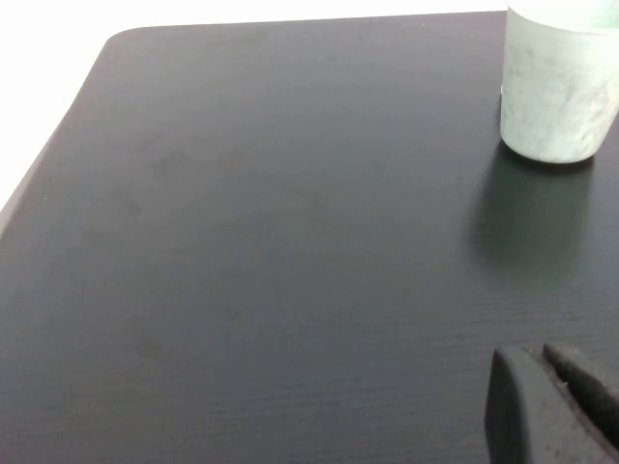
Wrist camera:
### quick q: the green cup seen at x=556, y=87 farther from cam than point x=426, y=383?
Yes

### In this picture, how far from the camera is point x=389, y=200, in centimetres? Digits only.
33.1

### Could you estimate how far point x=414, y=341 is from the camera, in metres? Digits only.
0.249

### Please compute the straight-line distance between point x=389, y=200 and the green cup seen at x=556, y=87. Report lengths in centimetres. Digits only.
10.9

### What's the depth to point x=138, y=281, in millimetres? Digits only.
282

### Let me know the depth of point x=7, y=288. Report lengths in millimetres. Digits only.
280

